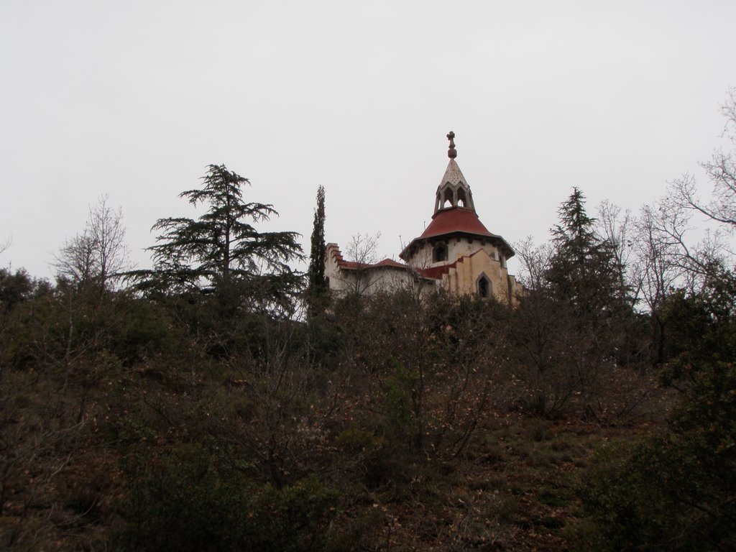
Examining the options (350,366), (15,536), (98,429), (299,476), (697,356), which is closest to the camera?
(15,536)

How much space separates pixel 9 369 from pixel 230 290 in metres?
7.36

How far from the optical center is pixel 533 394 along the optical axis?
10.8 m

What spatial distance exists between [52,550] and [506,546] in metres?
4.21

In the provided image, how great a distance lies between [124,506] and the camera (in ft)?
15.4

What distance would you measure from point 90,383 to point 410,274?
7000 millimetres

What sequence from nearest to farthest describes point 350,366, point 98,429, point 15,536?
1. point 15,536
2. point 98,429
3. point 350,366

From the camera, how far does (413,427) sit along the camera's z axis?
7781 mm

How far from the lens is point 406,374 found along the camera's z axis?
7.84 m

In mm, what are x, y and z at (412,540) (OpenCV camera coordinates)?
(472, 2781, 5613)

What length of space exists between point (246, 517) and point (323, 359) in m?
8.84

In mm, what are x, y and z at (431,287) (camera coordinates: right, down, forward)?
(2978, 522, 25031)

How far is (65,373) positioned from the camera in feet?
23.9

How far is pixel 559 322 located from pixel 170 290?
42.1 ft

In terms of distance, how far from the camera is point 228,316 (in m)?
15.2

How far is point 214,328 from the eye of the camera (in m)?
14.1

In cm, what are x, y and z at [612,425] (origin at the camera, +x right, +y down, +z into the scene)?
(463, 284, 1014)

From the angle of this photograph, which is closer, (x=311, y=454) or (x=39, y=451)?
(x=39, y=451)

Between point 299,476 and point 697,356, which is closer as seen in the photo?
point 697,356

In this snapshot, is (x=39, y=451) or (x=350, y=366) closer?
(x=39, y=451)

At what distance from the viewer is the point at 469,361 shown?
29.8 ft

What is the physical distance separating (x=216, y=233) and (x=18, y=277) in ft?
29.6

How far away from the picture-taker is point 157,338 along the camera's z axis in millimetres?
11656
